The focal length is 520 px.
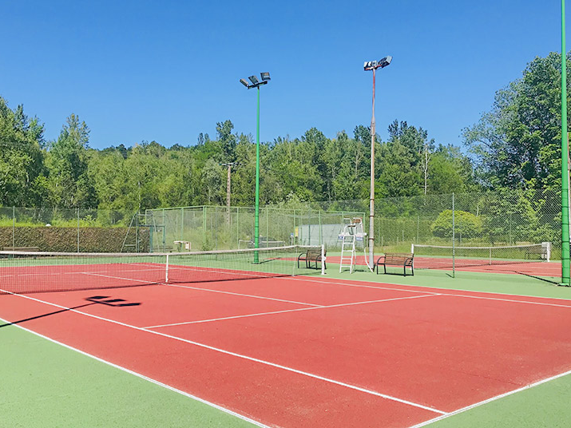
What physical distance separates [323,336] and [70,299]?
6.51m

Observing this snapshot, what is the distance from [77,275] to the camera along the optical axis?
1812 centimetres

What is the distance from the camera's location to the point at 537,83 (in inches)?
1719

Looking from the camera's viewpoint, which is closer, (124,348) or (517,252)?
(124,348)

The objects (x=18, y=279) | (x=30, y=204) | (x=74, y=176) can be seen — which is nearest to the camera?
(x=18, y=279)

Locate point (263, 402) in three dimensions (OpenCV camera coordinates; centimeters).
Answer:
(-20, 164, 450)

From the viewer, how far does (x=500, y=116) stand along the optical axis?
4791 centimetres

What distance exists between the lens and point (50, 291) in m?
13.0

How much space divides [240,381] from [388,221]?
3071 centimetres

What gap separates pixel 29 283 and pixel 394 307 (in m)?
10.8

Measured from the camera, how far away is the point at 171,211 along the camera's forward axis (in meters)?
32.2

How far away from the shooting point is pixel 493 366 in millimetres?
5734

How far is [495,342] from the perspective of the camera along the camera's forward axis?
707 cm

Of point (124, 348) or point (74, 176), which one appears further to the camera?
point (74, 176)

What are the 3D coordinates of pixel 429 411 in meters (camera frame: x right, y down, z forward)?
(1.19, 1.64, 4.27)

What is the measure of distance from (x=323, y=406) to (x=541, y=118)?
44.9 metres

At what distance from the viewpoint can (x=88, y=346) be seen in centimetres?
665

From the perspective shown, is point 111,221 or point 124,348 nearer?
point 124,348

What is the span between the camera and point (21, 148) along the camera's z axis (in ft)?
153

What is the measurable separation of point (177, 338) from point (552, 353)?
15.9ft

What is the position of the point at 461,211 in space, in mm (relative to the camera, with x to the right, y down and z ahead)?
(9987, -156, 29204)

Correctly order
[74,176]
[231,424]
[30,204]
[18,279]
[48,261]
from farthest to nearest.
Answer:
[74,176] → [30,204] → [48,261] → [18,279] → [231,424]

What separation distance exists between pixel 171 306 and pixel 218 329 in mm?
2792
